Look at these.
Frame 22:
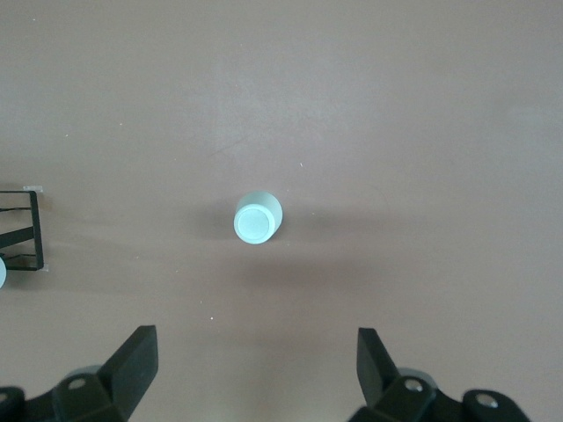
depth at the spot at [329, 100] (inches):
20
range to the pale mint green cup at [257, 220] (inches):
18
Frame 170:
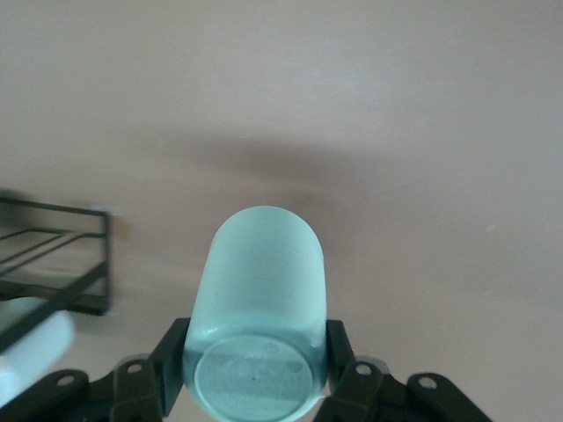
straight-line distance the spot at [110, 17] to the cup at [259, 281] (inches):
13
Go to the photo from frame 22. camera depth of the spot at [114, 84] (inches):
20
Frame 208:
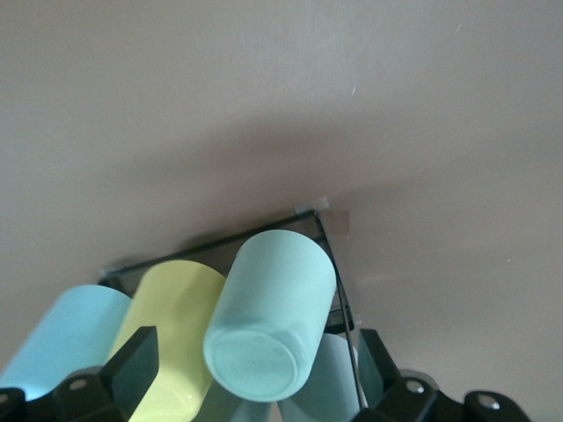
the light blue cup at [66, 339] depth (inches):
8
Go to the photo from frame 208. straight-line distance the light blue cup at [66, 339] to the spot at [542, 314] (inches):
17
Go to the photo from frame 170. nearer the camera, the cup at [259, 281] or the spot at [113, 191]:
cup at [259, 281]
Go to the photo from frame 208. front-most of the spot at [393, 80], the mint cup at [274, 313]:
mint cup at [274, 313]
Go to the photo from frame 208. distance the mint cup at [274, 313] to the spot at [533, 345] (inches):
13
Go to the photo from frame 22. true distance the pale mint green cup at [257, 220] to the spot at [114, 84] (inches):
12
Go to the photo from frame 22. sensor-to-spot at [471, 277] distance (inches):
22
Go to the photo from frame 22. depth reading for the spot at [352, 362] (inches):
23
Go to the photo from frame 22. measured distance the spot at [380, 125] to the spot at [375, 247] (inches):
8
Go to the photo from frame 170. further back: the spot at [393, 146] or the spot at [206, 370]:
spot at [393, 146]
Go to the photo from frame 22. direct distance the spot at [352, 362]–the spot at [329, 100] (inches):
17
